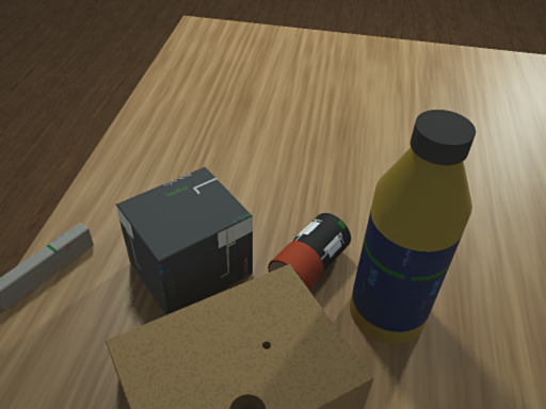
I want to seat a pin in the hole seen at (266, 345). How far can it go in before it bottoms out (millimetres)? 6 millimeters.
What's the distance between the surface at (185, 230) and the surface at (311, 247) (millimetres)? 92 millimeters.
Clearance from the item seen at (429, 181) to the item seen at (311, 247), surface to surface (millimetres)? 23 millimeters.
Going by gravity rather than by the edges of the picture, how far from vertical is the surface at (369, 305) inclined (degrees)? 0°.
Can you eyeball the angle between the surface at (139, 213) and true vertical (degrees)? 90°.
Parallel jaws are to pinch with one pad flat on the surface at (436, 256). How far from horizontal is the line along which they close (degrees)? 0°.
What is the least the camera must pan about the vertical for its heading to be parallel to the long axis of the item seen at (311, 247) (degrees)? 36°.
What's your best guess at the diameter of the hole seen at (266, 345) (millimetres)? 5 millimeters.
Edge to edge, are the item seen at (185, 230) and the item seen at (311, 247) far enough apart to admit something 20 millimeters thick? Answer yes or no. No.
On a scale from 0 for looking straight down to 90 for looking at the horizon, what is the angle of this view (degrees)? 46°.
